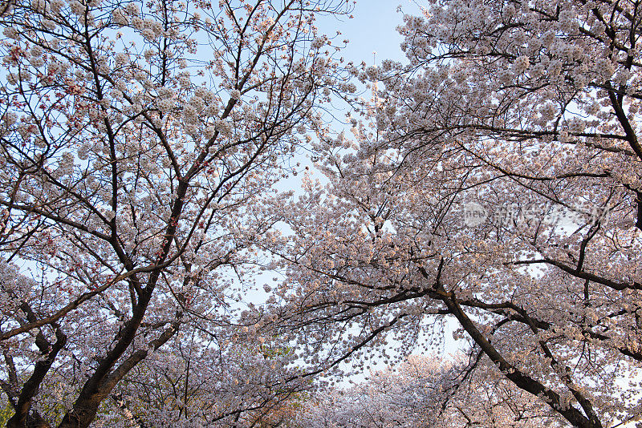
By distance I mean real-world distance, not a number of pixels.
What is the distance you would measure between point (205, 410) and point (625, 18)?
11621mm

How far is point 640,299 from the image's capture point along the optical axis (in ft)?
22.1

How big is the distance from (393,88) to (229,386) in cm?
798

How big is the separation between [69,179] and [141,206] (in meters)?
1.48

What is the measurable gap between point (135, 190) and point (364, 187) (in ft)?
13.4

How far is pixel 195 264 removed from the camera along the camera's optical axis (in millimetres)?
8164

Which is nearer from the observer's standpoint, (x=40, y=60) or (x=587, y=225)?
(x=40, y=60)

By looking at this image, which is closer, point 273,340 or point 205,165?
point 205,165

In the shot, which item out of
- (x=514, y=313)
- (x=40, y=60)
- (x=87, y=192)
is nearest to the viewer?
(x=40, y=60)

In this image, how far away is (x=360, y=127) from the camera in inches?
419

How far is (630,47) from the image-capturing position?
4.64 m

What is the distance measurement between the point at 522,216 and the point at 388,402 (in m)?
8.95

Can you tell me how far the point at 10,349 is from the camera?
6.85 meters

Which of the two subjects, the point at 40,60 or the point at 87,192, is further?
the point at 87,192

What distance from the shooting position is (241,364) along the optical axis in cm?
1017

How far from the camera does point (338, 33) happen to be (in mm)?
5273

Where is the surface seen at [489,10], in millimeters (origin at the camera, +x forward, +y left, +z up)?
(4473, -2017, 2451)

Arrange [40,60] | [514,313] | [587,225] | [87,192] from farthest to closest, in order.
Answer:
1. [514,313]
2. [587,225]
3. [87,192]
4. [40,60]

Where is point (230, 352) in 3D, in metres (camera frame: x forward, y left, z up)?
(10.09, 2.44, -3.75)

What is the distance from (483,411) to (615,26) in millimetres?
11302

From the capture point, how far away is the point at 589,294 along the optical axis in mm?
8438

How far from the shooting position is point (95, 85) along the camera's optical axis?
4.91 metres

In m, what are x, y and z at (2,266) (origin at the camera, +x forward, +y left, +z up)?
(5.87, 5.02, -0.83)
